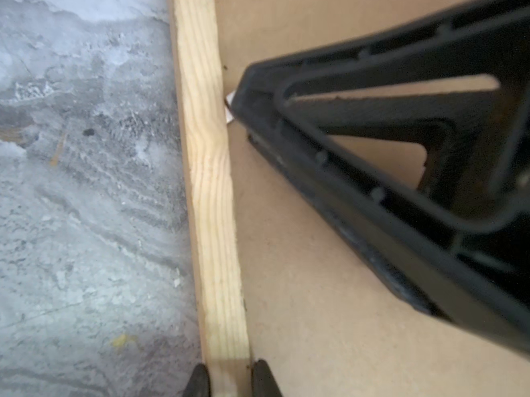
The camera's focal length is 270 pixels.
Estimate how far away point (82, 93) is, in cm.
10.0
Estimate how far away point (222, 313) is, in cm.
8.8
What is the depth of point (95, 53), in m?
0.101
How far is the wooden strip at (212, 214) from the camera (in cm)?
9.2
